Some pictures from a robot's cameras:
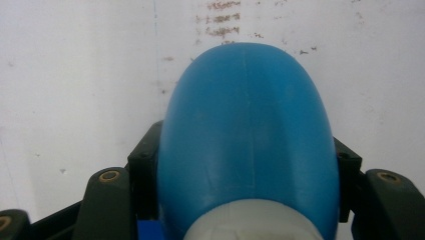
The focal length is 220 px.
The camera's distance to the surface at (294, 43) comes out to 19.6 cm.
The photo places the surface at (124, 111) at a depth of 21.8 cm.
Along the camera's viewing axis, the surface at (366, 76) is 20.1 cm out.
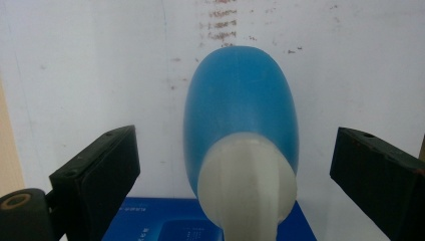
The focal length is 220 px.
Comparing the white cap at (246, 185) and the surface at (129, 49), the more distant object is the surface at (129, 49).
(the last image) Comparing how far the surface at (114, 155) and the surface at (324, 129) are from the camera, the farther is the surface at (324, 129).
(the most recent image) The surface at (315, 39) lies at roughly 23.0 cm from the camera.
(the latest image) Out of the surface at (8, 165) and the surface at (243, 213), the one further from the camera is the surface at (8, 165).
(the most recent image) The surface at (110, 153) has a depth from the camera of 7.4 cm.
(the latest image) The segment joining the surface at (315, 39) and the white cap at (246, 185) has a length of 22.0 cm.
